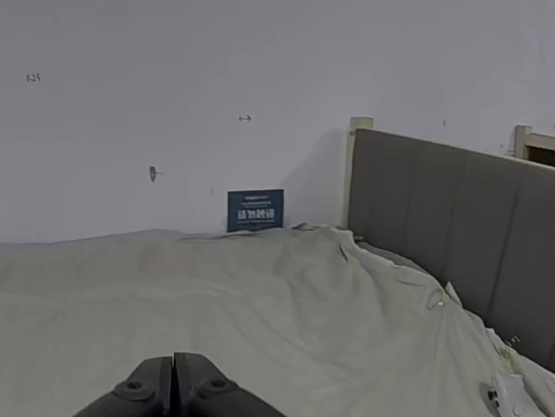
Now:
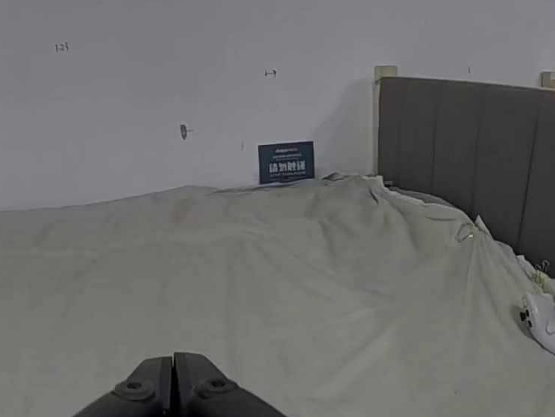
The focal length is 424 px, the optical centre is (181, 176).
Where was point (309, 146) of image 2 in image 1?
[279, 194]
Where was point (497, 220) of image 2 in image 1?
[468, 288]
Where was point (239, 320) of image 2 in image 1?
hidden
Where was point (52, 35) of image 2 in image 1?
[25, 65]
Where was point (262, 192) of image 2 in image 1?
[230, 240]
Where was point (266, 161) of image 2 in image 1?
[235, 208]
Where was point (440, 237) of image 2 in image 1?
[410, 303]
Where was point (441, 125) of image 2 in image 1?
[416, 186]
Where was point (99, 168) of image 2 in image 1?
[65, 205]
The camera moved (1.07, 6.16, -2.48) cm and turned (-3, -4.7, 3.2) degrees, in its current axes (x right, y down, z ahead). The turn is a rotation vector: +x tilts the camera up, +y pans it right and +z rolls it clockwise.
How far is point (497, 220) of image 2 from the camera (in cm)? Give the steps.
In image 1: (468, 288)
Lens distortion: too large to triangulate
Estimated depth ≈ 63.5 cm
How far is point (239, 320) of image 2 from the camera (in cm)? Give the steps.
In image 1: hidden, so can't triangulate
Estimated depth ≈ 56.9 cm
